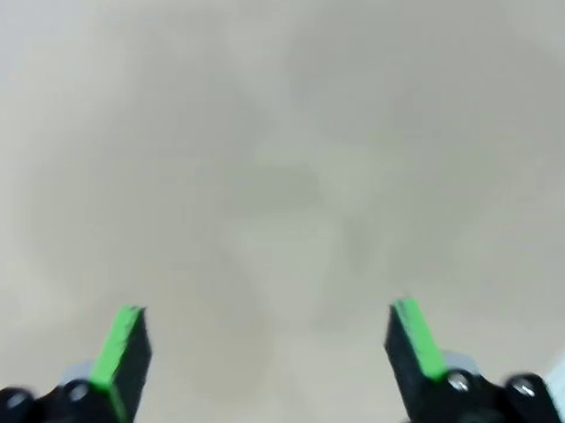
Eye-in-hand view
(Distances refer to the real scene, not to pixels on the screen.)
Prompt: I want to know how far the spot at pixel (439, 105) is from the spot at pixel (183, 190).
Response: 19.1 centimeters.

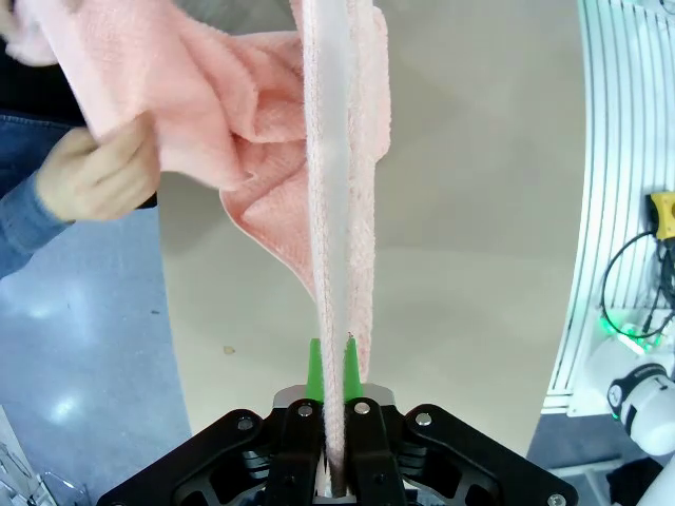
Prompt: I want to know how far the spot at pixel (44, 365) is from the spot at pixel (203, 358).
Response: 220.1 centimeters.

